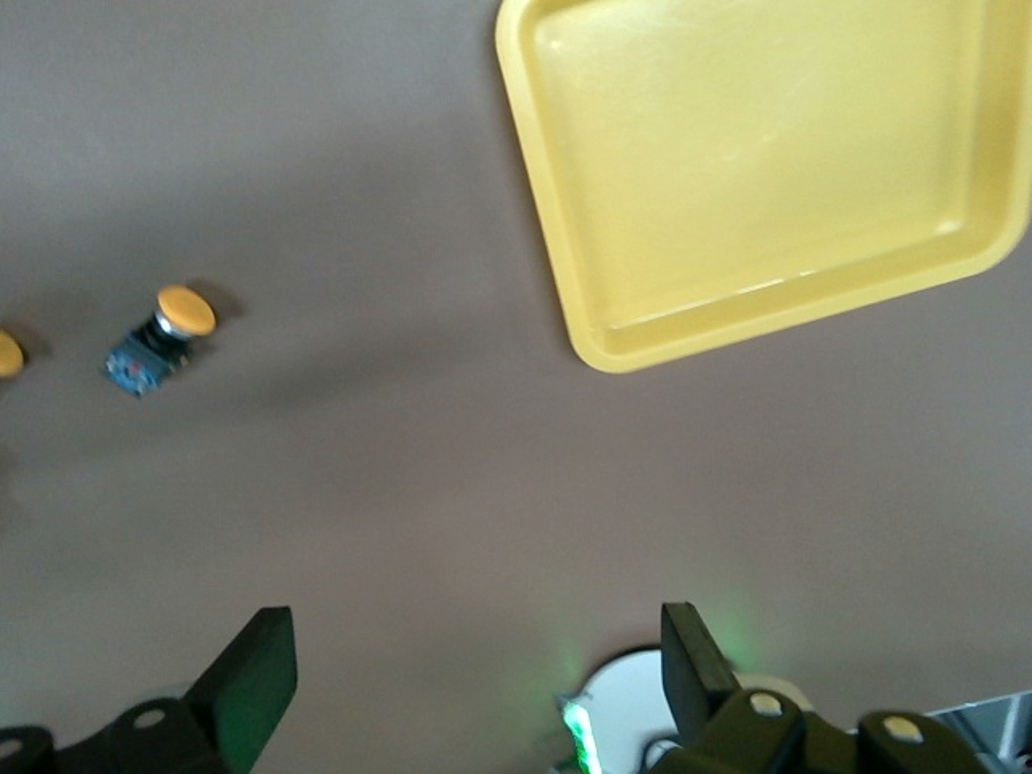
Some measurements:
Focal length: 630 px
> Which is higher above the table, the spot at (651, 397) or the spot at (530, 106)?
spot at (530, 106)
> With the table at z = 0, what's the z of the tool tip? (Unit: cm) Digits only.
31.9
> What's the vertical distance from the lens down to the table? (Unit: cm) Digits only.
43.5
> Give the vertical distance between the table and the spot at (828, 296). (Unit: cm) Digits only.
2.4
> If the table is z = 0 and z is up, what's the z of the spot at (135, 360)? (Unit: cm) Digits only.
2.8
